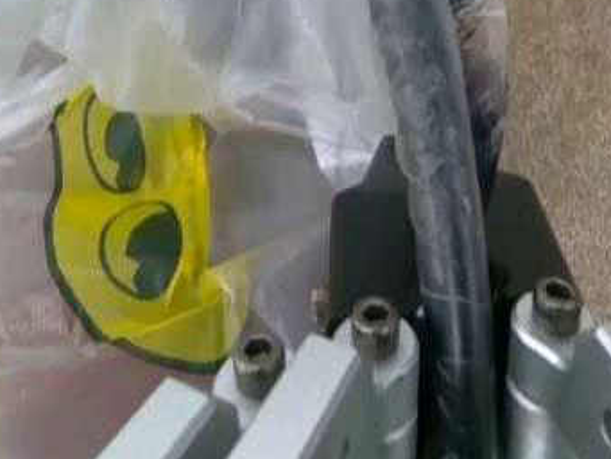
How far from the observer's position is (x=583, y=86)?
32.5 centimetres

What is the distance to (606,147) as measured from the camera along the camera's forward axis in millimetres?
318

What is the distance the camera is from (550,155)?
0.334 meters

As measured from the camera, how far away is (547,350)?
0.278ft
